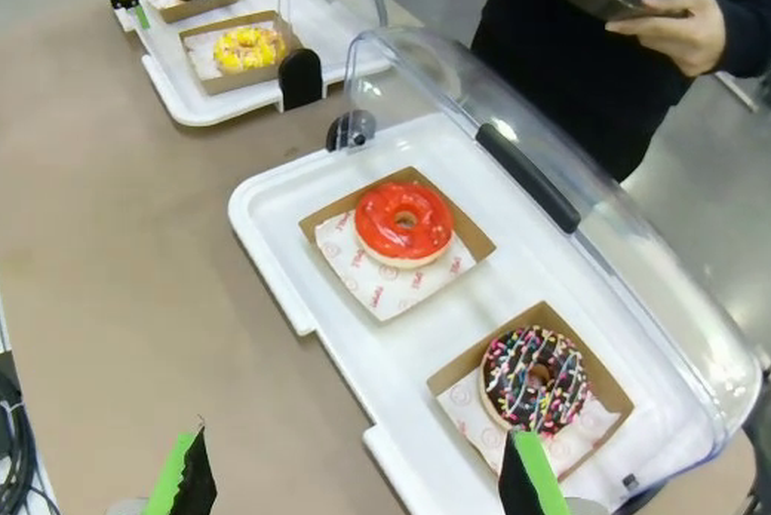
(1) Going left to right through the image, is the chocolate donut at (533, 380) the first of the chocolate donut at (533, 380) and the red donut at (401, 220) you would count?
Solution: no
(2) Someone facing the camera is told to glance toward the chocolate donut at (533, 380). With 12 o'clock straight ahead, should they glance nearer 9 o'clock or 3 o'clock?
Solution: 9 o'clock
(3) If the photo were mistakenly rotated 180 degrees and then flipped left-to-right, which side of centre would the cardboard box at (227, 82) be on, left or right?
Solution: left
